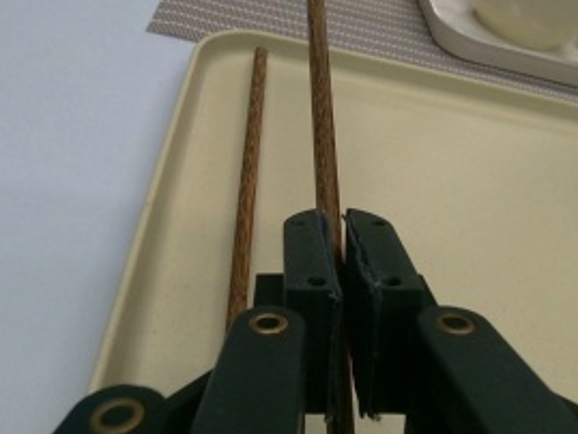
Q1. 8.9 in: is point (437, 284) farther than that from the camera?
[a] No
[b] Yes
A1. a

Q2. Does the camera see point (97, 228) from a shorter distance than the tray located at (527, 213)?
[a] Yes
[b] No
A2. a

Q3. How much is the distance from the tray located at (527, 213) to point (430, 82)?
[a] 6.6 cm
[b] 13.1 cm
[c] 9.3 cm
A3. c

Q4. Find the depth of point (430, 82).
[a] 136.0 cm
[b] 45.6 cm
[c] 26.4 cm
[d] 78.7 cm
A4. c

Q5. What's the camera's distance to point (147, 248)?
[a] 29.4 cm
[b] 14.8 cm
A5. b

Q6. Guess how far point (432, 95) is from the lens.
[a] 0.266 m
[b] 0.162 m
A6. a

